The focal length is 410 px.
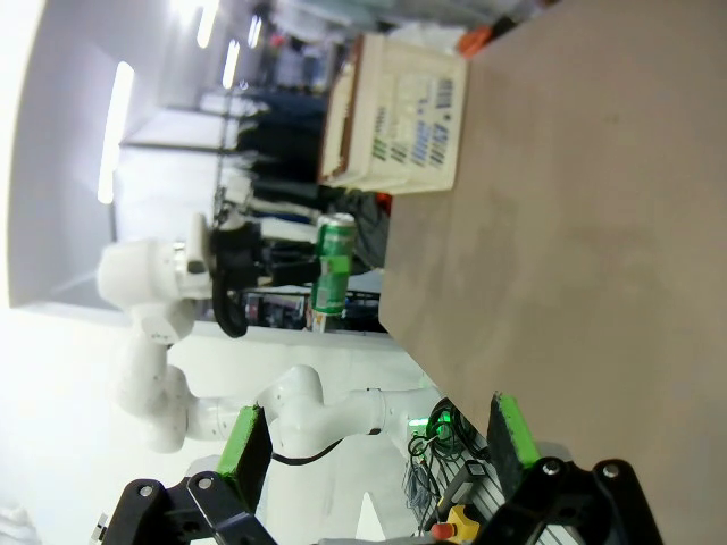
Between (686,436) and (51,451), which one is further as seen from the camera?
(51,451)

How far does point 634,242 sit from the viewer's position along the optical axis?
326 mm

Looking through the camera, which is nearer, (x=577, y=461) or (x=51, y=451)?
(x=577, y=461)

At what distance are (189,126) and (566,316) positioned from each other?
2070mm

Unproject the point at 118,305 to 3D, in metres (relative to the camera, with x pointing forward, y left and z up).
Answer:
(0.522, 0.344, -0.032)

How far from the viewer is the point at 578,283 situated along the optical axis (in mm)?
402

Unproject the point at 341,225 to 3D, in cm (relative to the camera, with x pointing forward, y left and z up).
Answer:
(55.2, 2.9, 7.6)

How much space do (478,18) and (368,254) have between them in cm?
117.8

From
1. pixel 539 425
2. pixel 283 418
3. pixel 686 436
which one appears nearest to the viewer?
pixel 686 436

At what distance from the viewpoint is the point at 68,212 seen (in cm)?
182.9

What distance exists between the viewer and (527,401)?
465 mm

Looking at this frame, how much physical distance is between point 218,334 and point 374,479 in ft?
3.485

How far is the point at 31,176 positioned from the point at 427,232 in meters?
1.867

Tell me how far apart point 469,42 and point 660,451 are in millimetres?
1747

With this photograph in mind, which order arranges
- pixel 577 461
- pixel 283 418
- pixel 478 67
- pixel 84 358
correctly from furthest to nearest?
pixel 84 358, pixel 283 418, pixel 478 67, pixel 577 461

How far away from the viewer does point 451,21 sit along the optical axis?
160.0cm

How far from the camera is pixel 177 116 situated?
1913 millimetres

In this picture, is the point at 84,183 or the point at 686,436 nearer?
the point at 686,436

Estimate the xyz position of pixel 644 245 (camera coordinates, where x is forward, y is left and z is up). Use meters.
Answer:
(0.313, -0.248, 0.033)

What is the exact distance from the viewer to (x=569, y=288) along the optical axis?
0.414 m

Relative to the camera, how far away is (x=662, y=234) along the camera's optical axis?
0.292 m

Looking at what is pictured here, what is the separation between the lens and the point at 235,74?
79.28 inches

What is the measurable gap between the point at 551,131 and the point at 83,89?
2272 millimetres
